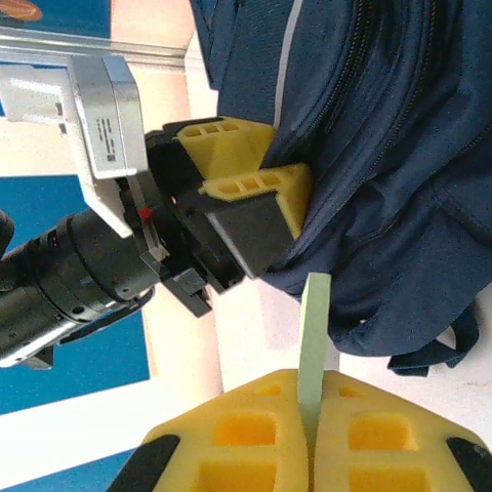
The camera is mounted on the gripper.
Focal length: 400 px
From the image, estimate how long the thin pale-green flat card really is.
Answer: That's around 3.3 cm.
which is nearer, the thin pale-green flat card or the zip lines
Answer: The nearer one is the thin pale-green flat card.
